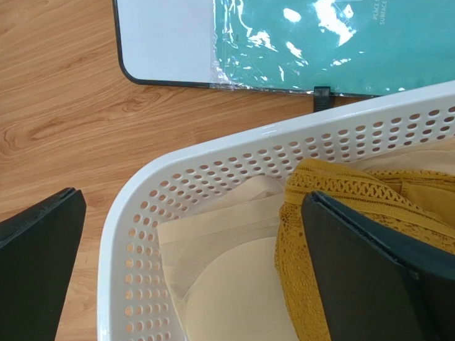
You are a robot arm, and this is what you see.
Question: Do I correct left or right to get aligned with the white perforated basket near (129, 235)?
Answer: Left

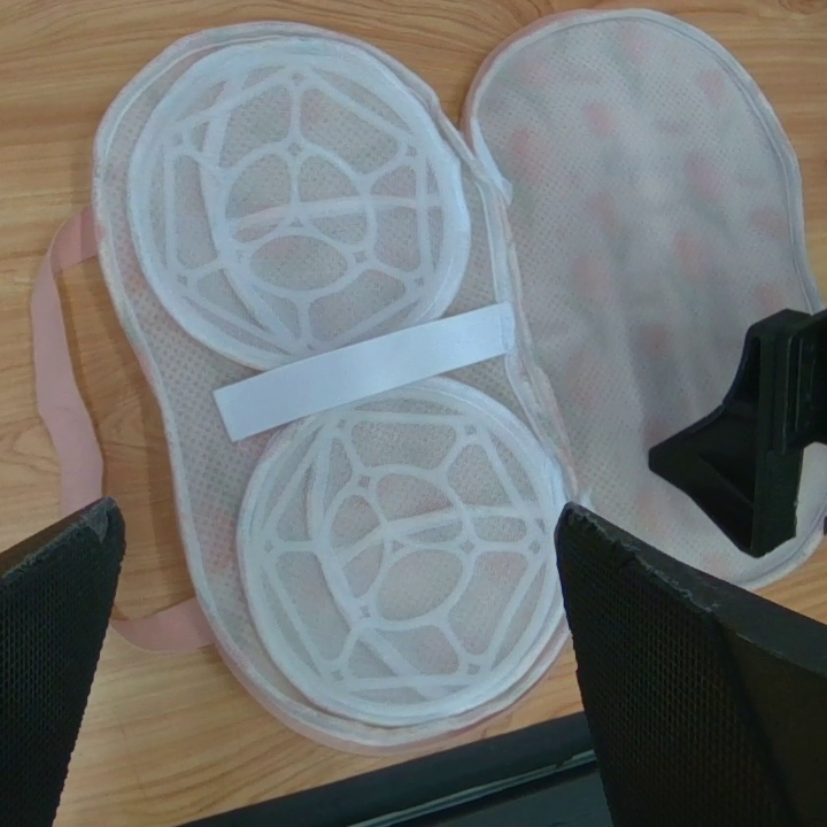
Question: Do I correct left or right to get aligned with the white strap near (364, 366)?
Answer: Right

